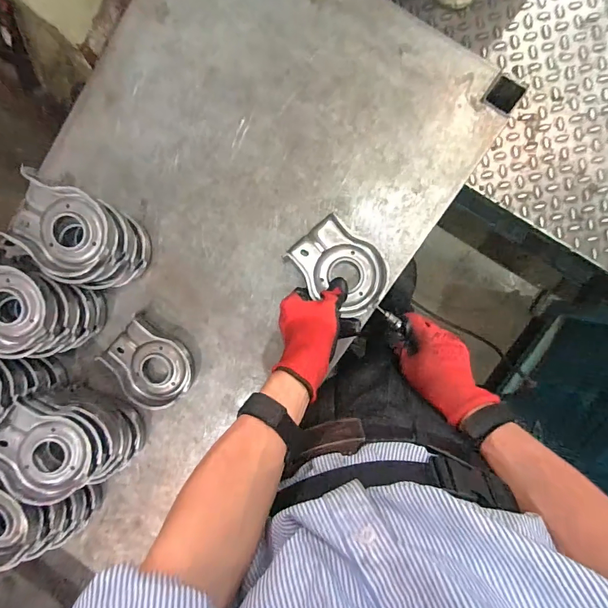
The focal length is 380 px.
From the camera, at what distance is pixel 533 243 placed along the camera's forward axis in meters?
1.14

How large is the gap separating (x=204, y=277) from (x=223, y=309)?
0.173ft

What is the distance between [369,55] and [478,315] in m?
0.98

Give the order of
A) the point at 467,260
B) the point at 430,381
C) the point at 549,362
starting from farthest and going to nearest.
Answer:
the point at 467,260 > the point at 549,362 > the point at 430,381

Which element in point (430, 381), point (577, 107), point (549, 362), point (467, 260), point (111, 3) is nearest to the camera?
point (430, 381)

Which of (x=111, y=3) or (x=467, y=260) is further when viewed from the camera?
(x=467, y=260)

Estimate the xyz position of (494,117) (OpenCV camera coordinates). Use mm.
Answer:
(232, -227, 469)

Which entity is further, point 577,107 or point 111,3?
point 577,107

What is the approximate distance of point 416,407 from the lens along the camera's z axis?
0.44 metres

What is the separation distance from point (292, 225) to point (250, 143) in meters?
0.12

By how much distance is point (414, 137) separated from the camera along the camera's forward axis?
489 millimetres

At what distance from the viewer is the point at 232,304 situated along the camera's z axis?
53.3 centimetres

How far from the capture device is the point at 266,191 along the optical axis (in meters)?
0.52

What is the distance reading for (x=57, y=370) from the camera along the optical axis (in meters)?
0.56

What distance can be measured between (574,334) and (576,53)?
0.65 meters

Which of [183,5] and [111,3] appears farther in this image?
[111,3]

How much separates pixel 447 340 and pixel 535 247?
0.86 m

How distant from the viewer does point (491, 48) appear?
0.88 metres

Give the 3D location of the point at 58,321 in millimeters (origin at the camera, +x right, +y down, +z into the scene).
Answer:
(-305, 22, 478)

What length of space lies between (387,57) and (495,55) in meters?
0.59

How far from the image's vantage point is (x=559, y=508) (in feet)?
1.07

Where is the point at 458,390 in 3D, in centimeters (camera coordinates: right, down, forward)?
(17.5, 9.8, 43.4)

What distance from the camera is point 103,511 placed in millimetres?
584
